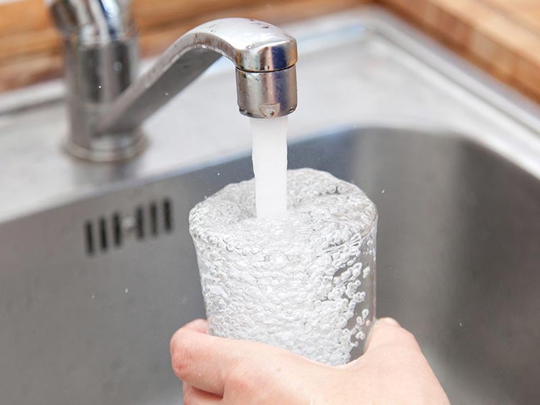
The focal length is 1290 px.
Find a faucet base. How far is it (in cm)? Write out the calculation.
Position in the image: (109, 148)
Edges: (65, 151), (147, 144)
Apparent size = √((147 - 65)² + (151 - 144)²) = 82 px
Actual size ≈ 4.9 cm
Distance from the camera = focal length · actual size / apparent size = 1290 · 4.9 / 82 = 77.1 cm
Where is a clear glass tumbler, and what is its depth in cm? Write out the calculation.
Position in the image: (291, 267)
Edges: (190, 213), (374, 312)
Apparent size = √((374 - 190)² + (312 - 213)²) = 209 px
Actual size ≈ 9.0 cm
Distance from the camera = focal length · actual size / apparent size = 1290 · 9.0 / 209 = 55.6 cm
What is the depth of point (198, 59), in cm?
60.0
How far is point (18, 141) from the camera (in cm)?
79.4
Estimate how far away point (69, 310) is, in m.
0.686
